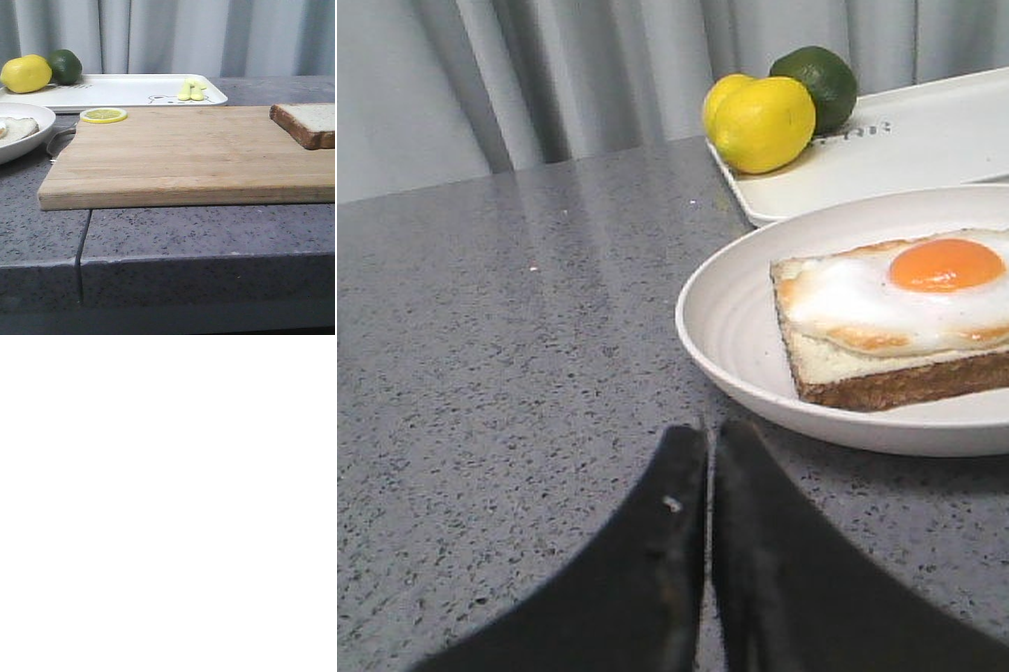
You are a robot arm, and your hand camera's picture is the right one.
I want to know how far the sandwich at (964,309) is from the camera. I need it in cm. Leave out the unit. -> 25.6
is the spot at pixel (649,53) nearer to camera compared to the spot at pixel (600,470)
Write 1 for yes and 0 for no. -> 0
Verify: the spot at pixel (527,274) has smaller depth from the camera than the spot at pixel (880,525). Write 1 for yes and 0 for no. -> 0
Give the depth of the spot at pixel (789,546) relative to the camera. I need it in cm. Leave out the unit. -> 7.9
I'm wondering how far the spot at pixel (950,263) is from the sandwich at (964,309). I need it in cm. Leave out the unit. -> 3.0
How far back from the lens is the spot at pixel (372,436)? I need it in cm. Leave out the unit. -> 31.2
How far from the camera would you say the spot at pixel (950,263) is? I need it in cm. Leave out the unit. -> 27.9
need distance the spot at pixel (789,546) to the spot at pixel (372,436)
I need it in cm. Leave out the unit. -> 26.9
